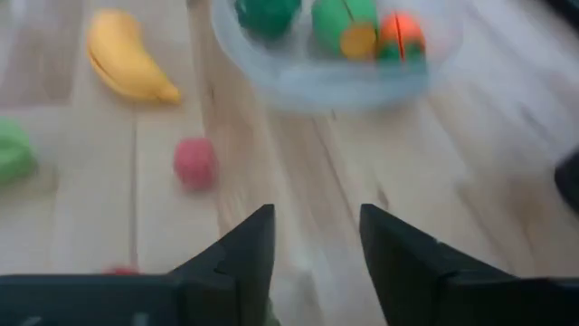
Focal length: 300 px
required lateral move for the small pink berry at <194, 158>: Left.
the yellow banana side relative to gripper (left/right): Left.
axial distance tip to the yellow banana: 4.1 inches.
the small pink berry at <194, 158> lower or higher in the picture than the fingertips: Higher.
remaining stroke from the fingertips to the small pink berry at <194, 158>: 2.3 inches.
